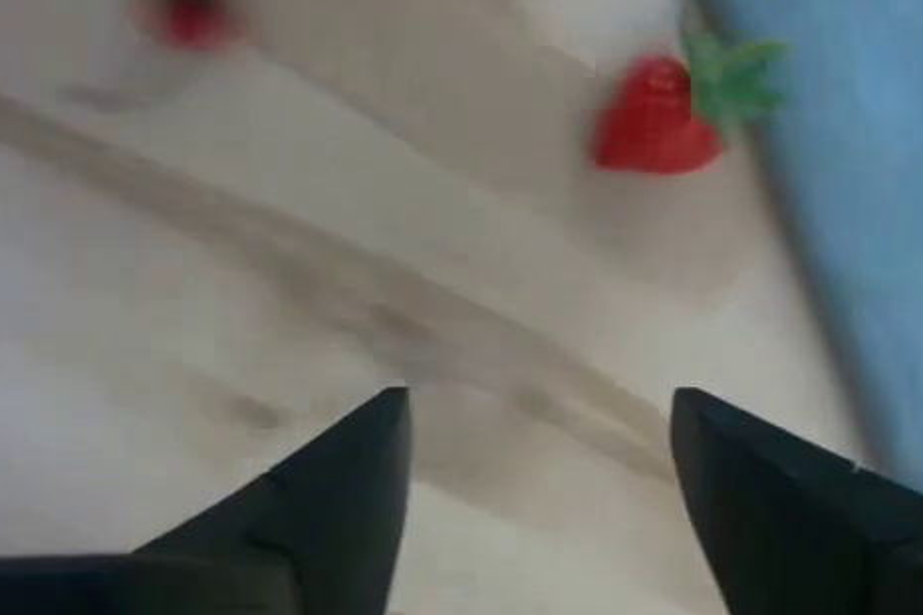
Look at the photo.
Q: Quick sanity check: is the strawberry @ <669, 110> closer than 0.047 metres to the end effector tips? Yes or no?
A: no
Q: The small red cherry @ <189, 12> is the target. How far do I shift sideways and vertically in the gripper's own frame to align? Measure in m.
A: It's 0.093 metres left and 0.069 metres up in the gripper's frame.
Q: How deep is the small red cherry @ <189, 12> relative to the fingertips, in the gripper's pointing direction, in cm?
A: 9.2 centimetres forward.
